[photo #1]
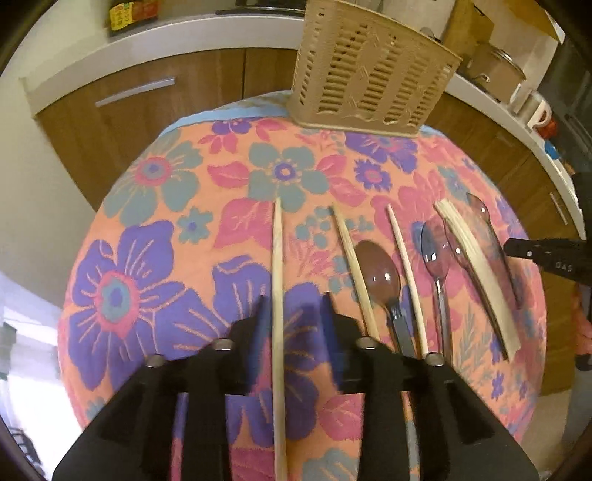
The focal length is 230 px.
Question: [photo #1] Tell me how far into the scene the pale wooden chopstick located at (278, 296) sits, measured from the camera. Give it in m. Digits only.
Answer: 0.135

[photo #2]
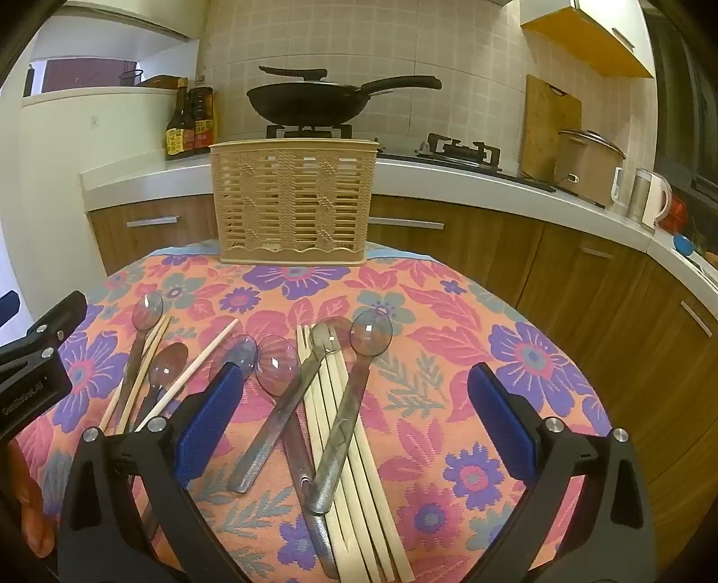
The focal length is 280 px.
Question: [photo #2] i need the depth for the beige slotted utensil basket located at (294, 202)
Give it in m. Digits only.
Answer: 0.281

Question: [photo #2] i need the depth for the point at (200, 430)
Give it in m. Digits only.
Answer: 0.068

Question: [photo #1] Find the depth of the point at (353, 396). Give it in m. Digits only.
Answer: 0.114

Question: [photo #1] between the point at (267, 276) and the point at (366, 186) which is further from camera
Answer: point at (366, 186)

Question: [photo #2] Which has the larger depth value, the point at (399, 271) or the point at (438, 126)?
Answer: point at (438, 126)

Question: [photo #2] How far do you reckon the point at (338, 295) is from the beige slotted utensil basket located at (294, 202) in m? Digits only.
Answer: 0.112

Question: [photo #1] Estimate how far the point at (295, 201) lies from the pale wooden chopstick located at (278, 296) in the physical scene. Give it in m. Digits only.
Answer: 0.075

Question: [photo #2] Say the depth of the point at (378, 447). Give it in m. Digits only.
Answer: 0.147

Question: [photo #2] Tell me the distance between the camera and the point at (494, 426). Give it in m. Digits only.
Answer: 0.080

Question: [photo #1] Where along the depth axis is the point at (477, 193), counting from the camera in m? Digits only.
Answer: 0.245

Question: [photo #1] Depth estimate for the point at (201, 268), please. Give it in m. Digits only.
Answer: 0.135

